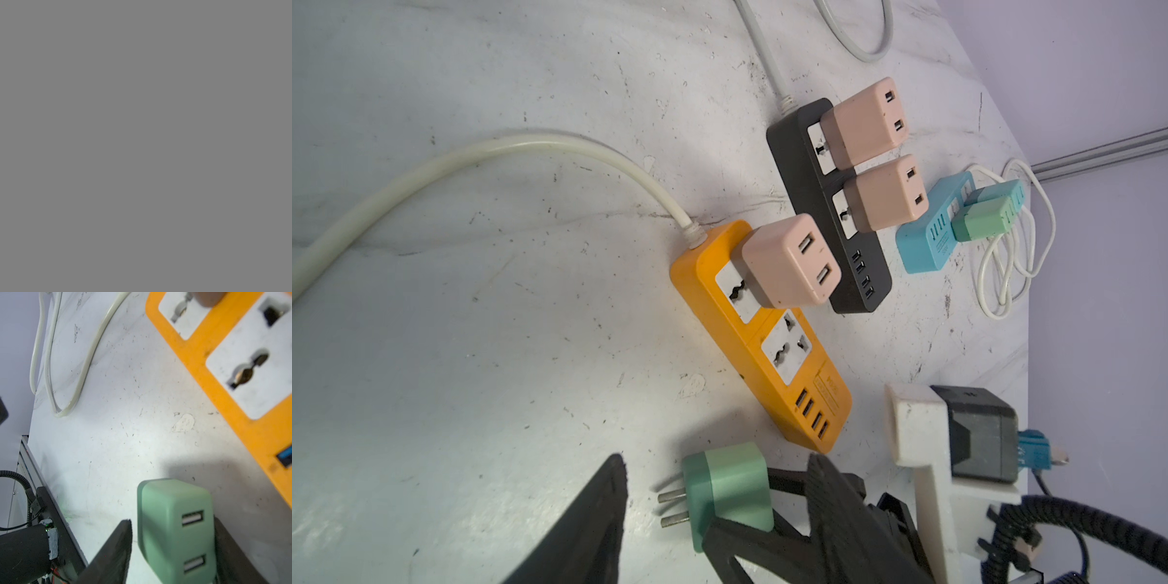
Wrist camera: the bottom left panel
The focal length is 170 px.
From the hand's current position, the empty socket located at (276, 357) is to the right.
